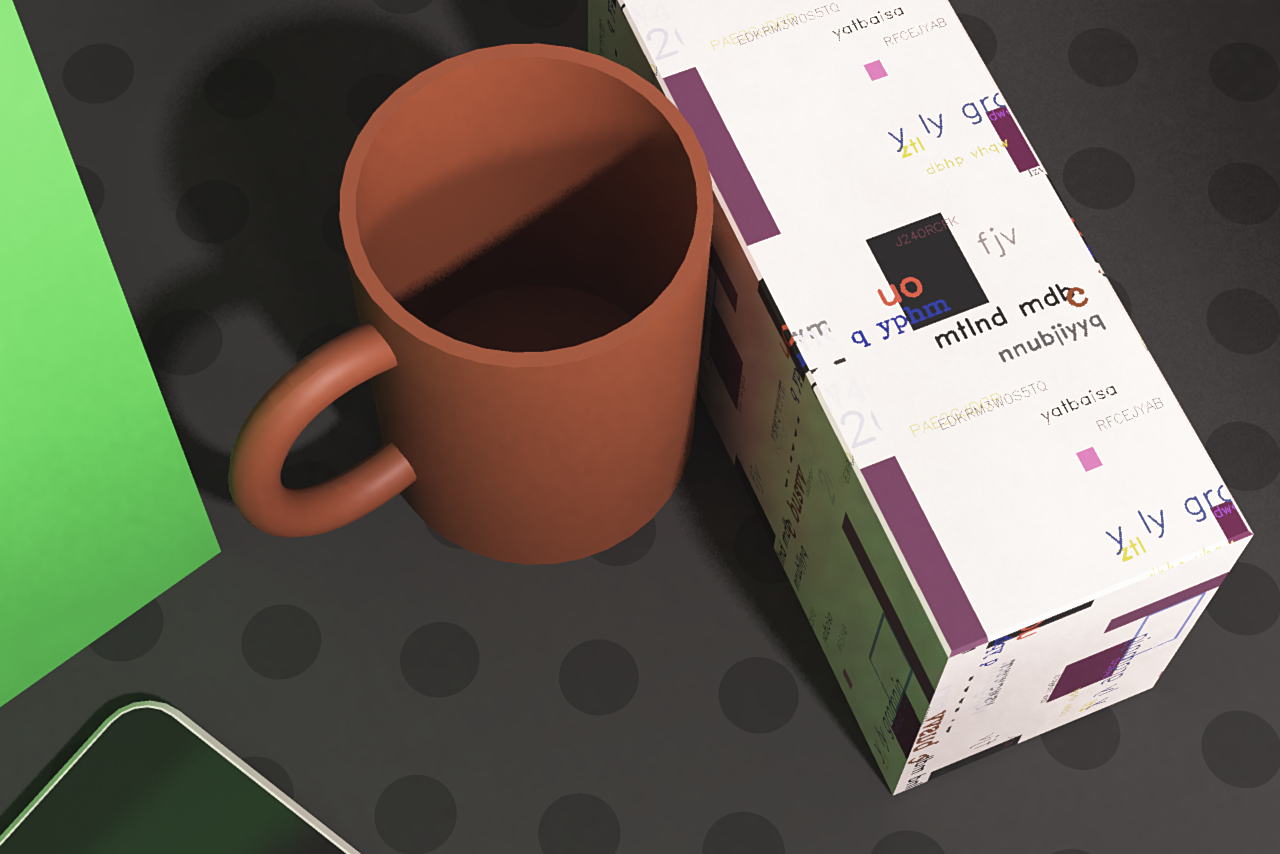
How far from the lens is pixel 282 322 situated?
53.7 cm

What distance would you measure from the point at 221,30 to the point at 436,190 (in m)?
0.113

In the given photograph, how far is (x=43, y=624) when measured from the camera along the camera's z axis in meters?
0.482

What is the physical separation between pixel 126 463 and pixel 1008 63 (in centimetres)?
23.9

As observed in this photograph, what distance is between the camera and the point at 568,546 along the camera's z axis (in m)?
0.506

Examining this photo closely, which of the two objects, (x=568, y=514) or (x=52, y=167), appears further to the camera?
(x=568, y=514)

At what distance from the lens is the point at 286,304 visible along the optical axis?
21.20 inches

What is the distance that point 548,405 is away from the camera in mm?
441

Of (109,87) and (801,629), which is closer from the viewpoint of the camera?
(801,629)

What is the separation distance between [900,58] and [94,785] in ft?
0.716

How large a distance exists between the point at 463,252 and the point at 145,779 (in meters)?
0.130

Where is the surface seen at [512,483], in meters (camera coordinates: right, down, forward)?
(-0.025, 0.011, 0.474)

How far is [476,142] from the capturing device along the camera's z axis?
1.568 ft

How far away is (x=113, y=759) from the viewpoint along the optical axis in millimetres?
484

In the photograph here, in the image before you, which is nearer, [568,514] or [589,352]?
[589,352]

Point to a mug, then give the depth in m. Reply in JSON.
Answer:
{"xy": [509, 259], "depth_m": 0.525}

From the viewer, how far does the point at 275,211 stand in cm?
54.9

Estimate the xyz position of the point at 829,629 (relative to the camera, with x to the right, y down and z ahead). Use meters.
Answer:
(0.039, 0.042, 0.493)
